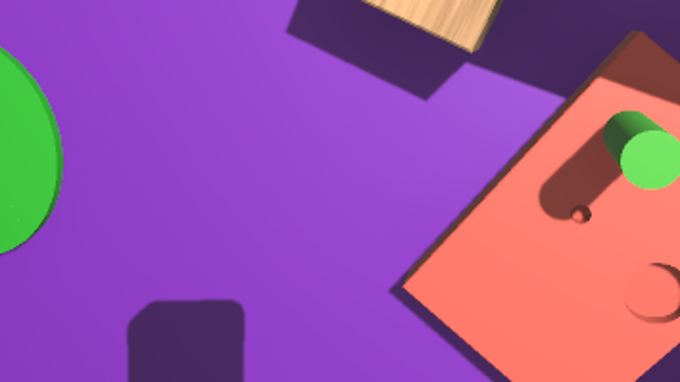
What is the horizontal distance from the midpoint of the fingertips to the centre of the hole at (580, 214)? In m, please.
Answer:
0.058
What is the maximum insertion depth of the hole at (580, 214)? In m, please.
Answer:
0.006
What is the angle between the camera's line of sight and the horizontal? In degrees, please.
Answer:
70
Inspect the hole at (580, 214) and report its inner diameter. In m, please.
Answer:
0.007
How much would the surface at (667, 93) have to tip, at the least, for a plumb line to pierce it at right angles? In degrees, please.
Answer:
0
